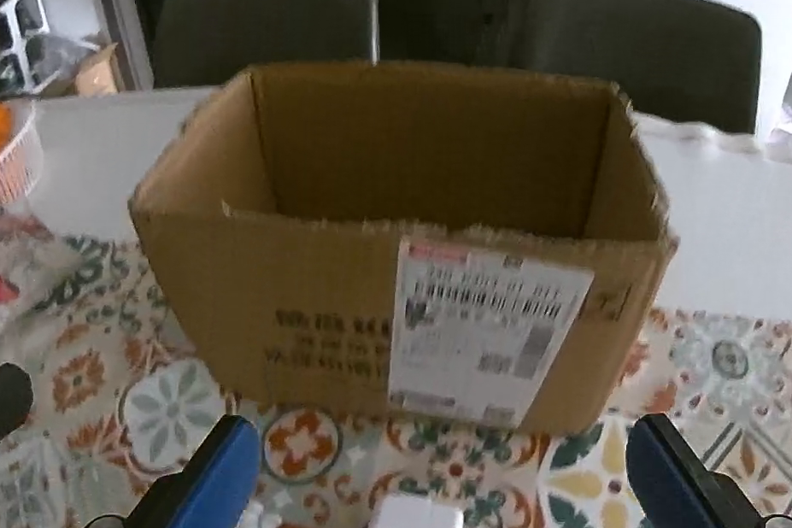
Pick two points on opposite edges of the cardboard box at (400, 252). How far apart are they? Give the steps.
Physical size ≈ 20.2 cm
Edges: (385, 414), (418, 63)
Apparent size = sqrt((418 - 385)^2 + (414 - 63)^2) = 353 px
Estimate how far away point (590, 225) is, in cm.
33.3
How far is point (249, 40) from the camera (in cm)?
63.7
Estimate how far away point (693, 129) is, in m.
0.544
